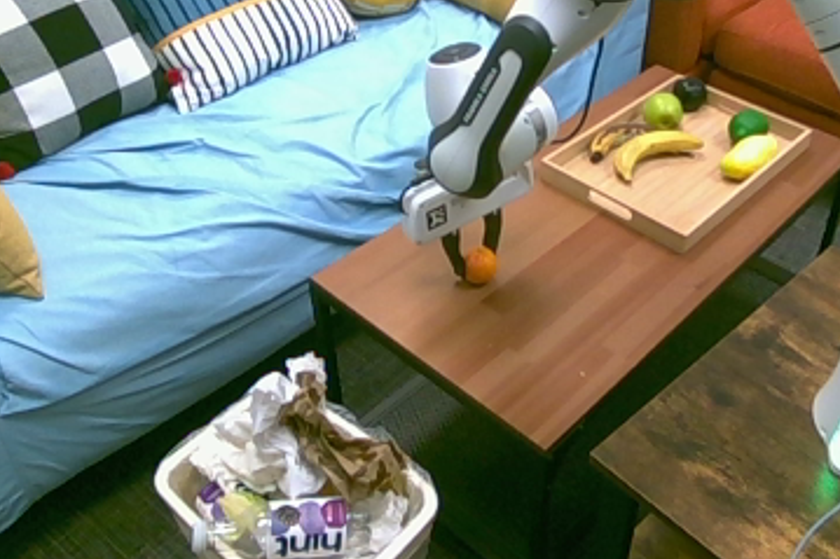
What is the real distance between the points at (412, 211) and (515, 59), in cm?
31.6
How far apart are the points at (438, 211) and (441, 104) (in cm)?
16.0
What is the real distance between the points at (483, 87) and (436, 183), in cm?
24.9
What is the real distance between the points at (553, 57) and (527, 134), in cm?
15.3
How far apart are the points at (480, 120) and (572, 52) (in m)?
0.129
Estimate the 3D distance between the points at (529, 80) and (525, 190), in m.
0.356
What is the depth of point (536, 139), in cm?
111.9
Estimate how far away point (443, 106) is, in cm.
115.8
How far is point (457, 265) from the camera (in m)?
1.309
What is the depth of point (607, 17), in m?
0.971
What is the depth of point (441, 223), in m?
1.247
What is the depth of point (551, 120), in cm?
113.9
